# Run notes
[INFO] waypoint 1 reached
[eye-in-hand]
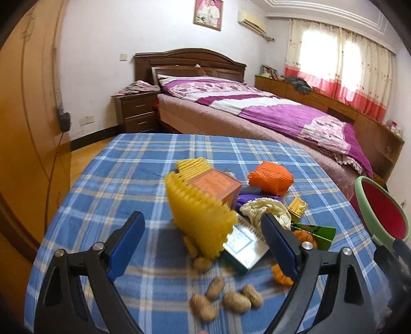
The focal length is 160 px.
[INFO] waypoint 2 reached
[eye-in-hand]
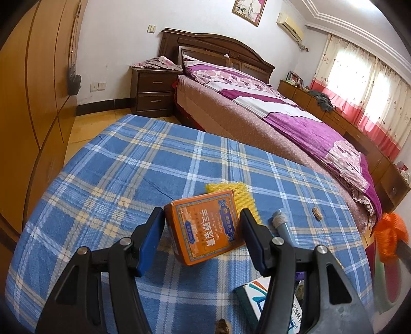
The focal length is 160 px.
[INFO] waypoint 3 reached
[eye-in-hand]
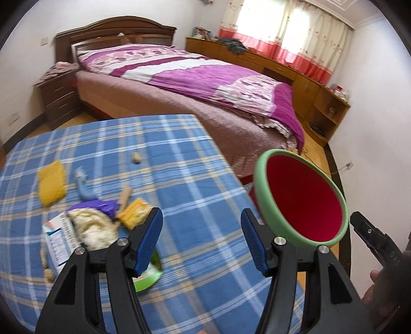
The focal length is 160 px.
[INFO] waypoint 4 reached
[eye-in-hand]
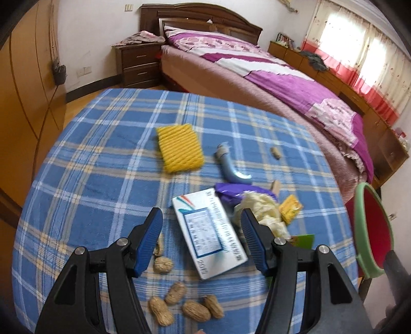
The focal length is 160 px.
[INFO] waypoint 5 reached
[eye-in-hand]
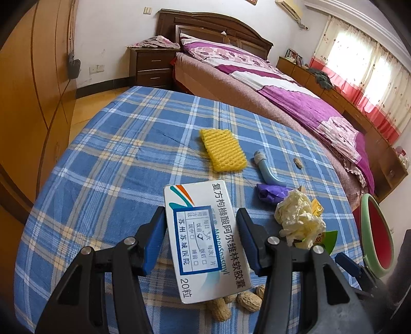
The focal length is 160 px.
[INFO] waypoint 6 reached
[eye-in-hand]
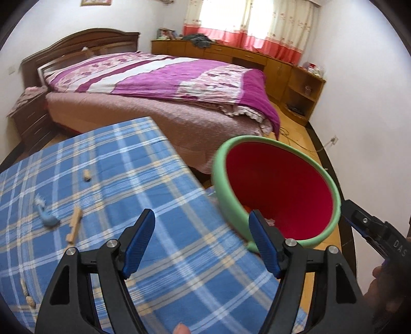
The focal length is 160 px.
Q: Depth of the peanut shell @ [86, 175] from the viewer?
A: About 0.213 m.
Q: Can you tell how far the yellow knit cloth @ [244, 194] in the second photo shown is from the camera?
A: Looks like 0.194 m.
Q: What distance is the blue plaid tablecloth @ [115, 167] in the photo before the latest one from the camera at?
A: Roughly 0.180 m.
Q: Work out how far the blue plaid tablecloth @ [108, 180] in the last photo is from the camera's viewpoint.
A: About 0.222 m from the camera.
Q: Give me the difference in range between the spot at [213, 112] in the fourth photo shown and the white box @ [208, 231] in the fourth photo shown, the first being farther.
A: Around 0.166 m deeper.
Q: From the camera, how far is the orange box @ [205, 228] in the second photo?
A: The depth is 0.099 m.
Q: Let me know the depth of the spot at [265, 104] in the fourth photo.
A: About 0.710 m.
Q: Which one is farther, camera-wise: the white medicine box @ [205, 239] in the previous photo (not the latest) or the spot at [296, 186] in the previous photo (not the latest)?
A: The more distant is the spot at [296, 186] in the previous photo (not the latest).
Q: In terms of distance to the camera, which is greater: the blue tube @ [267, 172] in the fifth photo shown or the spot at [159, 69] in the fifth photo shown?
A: The farther one is the spot at [159, 69] in the fifth photo shown.
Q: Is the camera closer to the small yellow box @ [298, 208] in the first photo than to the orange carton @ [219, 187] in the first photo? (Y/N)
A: N
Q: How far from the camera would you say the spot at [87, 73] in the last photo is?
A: I'd estimate 1.025 m.
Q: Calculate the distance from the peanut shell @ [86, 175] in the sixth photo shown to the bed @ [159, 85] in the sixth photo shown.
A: Straight line: 0.652 m.
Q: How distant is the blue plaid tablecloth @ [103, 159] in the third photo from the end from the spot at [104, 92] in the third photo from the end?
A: approx 0.235 m
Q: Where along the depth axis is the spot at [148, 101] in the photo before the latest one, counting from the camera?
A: 0.299 m or so.
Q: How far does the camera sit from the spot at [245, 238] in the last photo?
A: 0.186 m or so.
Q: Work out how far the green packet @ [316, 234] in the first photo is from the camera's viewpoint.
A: About 0.146 m.
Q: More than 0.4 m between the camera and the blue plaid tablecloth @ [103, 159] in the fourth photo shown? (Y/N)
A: N
